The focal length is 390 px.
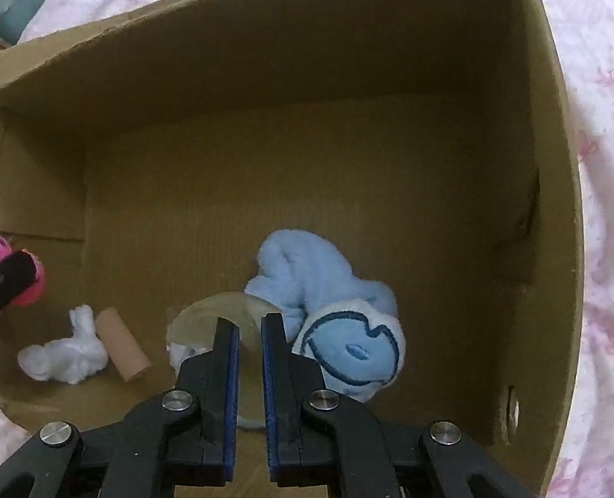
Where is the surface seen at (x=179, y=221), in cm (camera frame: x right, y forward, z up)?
(-7.8, 23.1, 1.7)

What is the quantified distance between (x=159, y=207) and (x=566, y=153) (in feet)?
0.74

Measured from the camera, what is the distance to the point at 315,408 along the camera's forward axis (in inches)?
3.02

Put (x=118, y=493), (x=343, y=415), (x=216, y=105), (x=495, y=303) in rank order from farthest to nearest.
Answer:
(x=216, y=105) > (x=495, y=303) > (x=343, y=415) > (x=118, y=493)

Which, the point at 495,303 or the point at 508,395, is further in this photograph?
the point at 495,303

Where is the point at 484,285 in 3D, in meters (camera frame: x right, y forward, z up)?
(0.089, 0.179, -0.019)

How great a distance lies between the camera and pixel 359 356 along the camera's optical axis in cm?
14.6

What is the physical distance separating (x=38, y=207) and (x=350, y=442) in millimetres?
247

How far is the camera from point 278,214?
0.21m

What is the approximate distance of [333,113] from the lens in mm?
205

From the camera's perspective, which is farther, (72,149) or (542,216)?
(72,149)

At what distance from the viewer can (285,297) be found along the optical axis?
178 millimetres

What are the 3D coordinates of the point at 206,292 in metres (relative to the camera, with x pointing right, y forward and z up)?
(-0.059, 0.222, -0.026)

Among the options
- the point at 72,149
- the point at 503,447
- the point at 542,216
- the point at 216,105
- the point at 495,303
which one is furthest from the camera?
the point at 72,149

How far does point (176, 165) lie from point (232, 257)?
0.07 meters

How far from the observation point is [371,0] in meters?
0.11

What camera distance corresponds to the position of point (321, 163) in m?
0.21

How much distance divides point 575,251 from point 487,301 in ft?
0.33

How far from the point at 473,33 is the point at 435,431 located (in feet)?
0.45

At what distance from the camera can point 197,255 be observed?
0.23 meters

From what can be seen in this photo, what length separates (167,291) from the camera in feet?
0.76

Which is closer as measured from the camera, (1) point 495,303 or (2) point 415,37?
(2) point 415,37

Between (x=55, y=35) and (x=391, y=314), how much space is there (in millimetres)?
296
